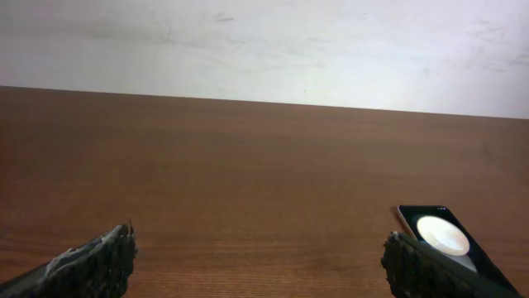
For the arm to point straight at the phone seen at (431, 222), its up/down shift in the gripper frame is 15.6 centimetres down.
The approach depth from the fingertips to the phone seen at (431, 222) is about 18.9 centimetres.
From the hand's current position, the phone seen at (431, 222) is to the right.
